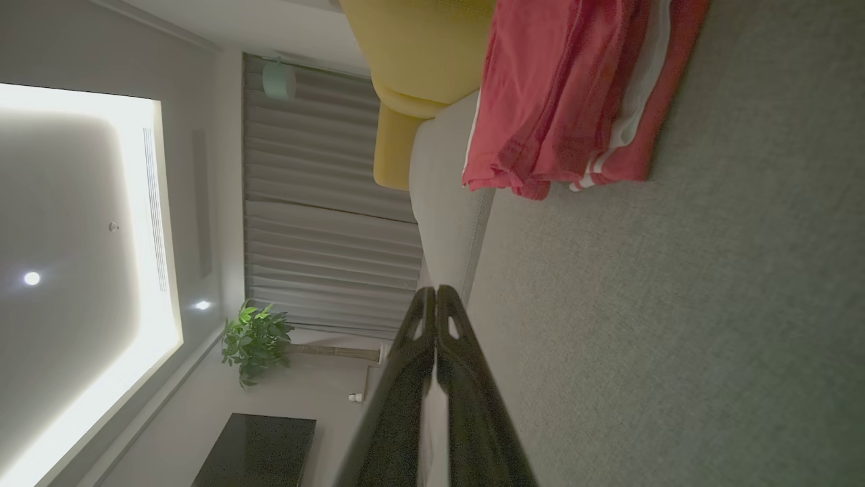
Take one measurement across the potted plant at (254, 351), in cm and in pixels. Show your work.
Real span ≈ 75.6 cm
Edges: (250, 386), (261, 310)
Span in the image = √((261 - 250)² + (386 - 310)²) = 77 px
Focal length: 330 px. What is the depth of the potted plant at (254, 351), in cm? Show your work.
Distance = focal length · real span / span in the image = 330 · 75.6 / 77 = 324.0 cm
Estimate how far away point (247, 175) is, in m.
3.580
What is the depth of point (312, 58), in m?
2.854
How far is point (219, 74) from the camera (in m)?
3.152
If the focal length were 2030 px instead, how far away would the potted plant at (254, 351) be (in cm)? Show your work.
Distance = focal length · real span / span in the image = 2030 · 75.6 / 77 = 1993.1 cm
